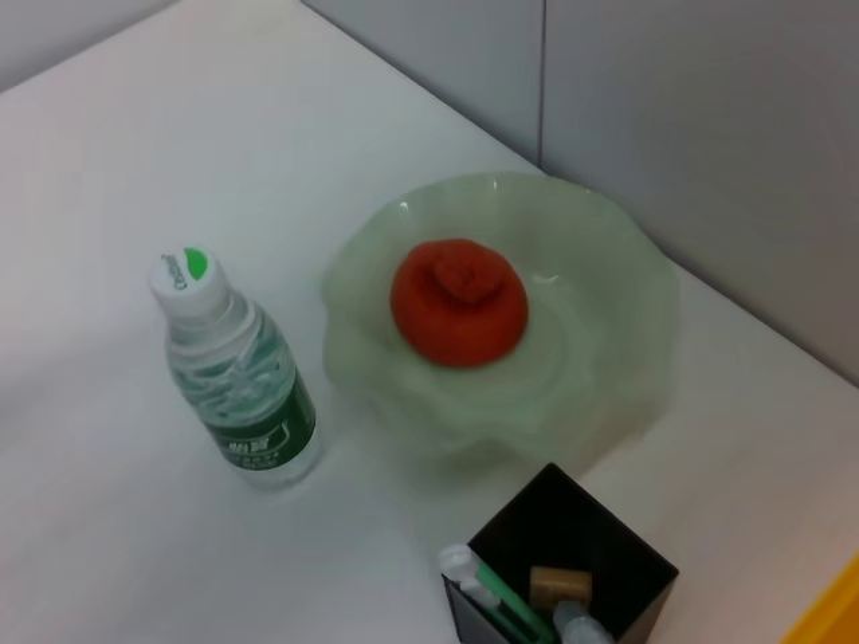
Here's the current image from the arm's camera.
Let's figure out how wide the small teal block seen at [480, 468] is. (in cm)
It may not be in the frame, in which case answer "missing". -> missing
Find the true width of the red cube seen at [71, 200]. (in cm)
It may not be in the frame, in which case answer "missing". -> missing
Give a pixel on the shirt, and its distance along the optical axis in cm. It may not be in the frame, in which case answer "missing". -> missing
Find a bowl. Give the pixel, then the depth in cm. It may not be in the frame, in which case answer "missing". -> [604, 336], 53.1 cm
